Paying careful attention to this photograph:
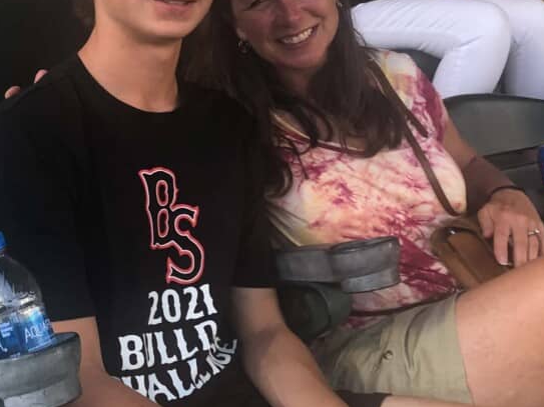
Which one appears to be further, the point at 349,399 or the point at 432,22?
the point at 432,22

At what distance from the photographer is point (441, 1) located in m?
2.91

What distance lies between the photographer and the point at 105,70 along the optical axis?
1.39 m

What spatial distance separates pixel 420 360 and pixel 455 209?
0.33 meters

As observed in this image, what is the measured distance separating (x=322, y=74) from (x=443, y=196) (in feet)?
0.97

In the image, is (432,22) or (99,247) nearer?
(99,247)

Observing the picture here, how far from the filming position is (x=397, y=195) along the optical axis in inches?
69.1

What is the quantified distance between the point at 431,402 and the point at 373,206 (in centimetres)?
39

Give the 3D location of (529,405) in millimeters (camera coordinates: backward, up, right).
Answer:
(-1554, -294, 374)

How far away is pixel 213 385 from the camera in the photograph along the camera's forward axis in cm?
143

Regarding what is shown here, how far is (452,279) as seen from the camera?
1765 mm

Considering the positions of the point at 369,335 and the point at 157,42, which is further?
the point at 369,335

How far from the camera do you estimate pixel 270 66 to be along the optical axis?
71.2 inches

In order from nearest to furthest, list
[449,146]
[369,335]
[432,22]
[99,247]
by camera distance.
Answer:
[99,247], [369,335], [449,146], [432,22]

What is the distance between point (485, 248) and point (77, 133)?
75cm

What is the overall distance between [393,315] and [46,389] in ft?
2.57

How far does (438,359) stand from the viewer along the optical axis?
5.13 ft

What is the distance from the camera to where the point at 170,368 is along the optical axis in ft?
4.51

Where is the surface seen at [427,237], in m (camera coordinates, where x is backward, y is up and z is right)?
(-1.77, -0.06, 0.26)

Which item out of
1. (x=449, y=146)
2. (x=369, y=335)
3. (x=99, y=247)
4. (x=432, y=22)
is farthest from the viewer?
(x=432, y=22)

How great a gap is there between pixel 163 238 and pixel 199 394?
0.21 metres

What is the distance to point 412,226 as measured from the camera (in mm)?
1755

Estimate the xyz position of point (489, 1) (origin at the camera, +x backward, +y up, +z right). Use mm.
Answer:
(-3065, 592, 636)
